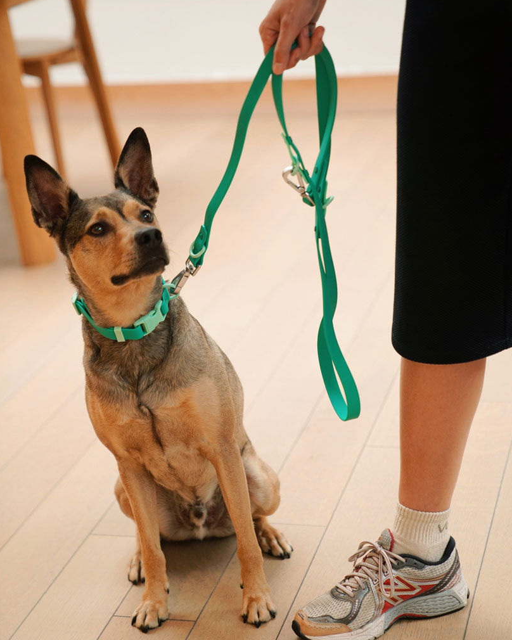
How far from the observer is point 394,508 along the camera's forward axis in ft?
6.56

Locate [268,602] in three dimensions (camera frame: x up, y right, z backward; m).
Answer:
(-0.60, 0.03, -1.71)

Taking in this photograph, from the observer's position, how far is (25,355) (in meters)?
3.03

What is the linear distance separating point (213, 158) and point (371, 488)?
336cm

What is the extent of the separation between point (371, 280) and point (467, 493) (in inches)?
56.2

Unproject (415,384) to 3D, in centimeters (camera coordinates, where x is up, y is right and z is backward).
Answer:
(-12, 31, -154)

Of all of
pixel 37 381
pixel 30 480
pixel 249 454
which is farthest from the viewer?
pixel 37 381

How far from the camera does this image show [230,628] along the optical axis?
5.55 feet

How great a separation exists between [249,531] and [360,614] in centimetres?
29

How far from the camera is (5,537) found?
209 centimetres

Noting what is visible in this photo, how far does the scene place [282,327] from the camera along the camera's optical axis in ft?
9.95

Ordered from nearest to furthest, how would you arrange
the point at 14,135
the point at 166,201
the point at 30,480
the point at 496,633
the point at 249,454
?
the point at 496,633 < the point at 249,454 < the point at 30,480 < the point at 14,135 < the point at 166,201

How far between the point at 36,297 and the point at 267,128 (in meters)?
2.54

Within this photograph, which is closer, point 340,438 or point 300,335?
point 340,438

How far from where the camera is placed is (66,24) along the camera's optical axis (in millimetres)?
6385

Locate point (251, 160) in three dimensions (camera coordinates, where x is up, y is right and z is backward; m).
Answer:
(0.98, -0.03, -4.92)

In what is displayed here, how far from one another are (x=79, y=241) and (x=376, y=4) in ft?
14.6

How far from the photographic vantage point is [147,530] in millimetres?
1756

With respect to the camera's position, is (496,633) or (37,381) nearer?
(496,633)

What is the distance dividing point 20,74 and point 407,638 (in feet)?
9.96

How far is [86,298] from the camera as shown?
1703 millimetres

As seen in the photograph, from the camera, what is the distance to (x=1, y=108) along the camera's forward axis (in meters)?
3.61
